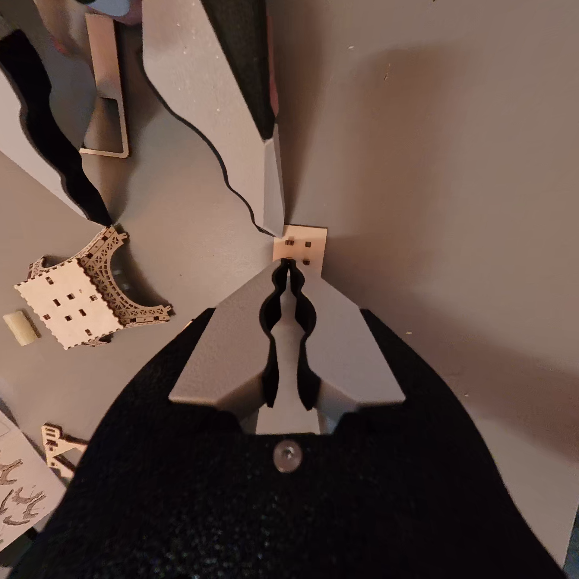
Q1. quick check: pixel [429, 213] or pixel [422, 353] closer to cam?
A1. pixel [429, 213]

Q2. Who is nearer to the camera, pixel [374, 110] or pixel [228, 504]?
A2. pixel [228, 504]

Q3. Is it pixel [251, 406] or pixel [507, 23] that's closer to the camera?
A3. pixel [251, 406]

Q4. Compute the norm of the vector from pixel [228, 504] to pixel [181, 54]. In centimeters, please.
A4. 10.7

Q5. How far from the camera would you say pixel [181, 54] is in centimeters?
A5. 6.6

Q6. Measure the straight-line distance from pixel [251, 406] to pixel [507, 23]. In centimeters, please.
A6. 19.5

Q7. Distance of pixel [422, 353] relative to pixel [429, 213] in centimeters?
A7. 9.7

